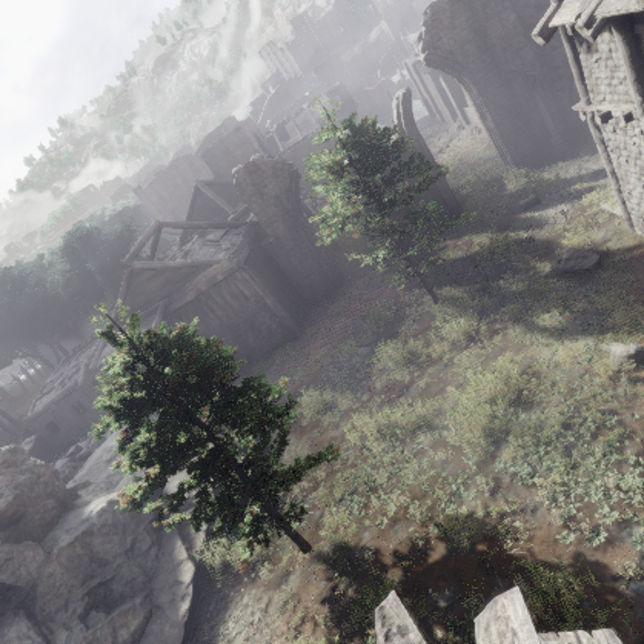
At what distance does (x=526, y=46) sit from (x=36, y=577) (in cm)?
2921

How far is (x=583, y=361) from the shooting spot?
1385 centimetres

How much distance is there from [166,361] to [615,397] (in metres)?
10.6

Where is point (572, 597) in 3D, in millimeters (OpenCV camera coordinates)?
(4262, 4726, 9150)

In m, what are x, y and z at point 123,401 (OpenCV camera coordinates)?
(-4.29, 1.69, 10.25)

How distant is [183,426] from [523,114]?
24161 millimetres

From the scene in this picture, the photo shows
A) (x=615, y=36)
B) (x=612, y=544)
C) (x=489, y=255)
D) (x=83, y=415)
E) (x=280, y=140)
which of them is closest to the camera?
(x=612, y=544)

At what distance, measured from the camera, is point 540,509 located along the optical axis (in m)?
11.1

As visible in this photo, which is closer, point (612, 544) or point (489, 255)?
point (612, 544)

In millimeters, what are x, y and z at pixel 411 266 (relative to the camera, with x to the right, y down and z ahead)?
(3435, -2254, 19916)

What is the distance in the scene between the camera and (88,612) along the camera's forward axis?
523 inches

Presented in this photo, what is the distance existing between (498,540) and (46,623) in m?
11.7

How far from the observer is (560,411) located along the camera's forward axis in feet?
42.3

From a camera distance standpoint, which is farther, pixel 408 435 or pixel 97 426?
pixel 408 435

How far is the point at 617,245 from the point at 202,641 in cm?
1740

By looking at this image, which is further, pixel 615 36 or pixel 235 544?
pixel 235 544

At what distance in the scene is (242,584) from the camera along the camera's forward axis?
13.6m

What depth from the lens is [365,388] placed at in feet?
60.2

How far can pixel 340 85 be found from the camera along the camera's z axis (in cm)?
5554

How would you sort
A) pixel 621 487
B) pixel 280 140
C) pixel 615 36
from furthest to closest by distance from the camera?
pixel 280 140, pixel 615 36, pixel 621 487

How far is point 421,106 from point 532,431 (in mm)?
70817

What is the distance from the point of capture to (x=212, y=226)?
27.6 metres

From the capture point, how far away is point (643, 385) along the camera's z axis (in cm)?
1232
